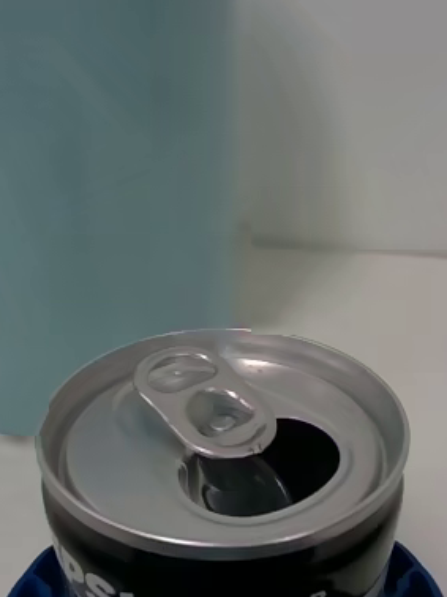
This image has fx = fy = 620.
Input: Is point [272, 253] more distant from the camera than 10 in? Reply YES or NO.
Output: YES.
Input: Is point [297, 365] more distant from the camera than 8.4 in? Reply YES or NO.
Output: NO.
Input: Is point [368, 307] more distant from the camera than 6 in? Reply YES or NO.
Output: YES.
